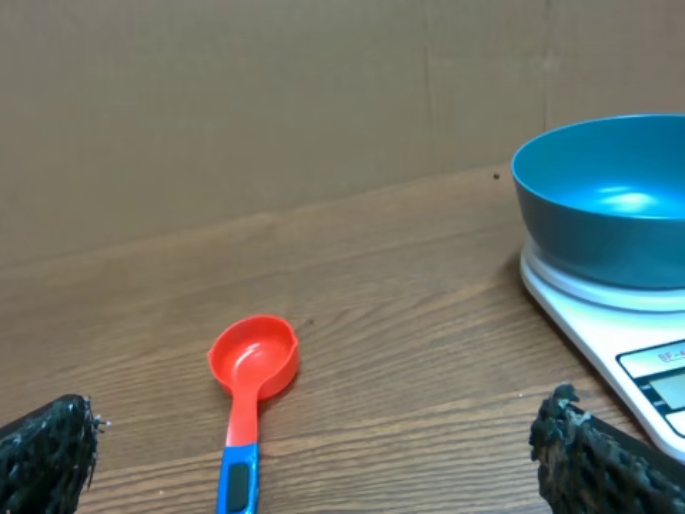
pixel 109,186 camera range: 58.0 cm.
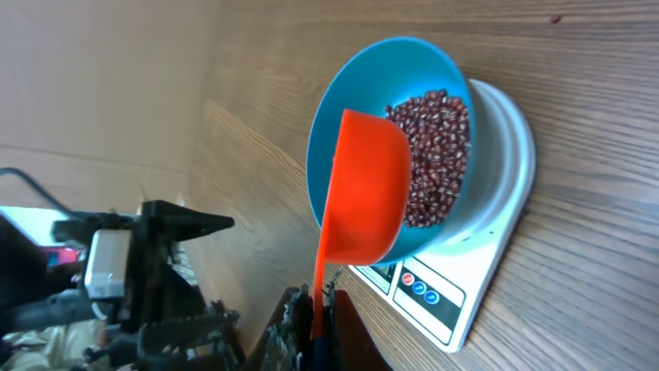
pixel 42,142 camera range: 79.2 cm.
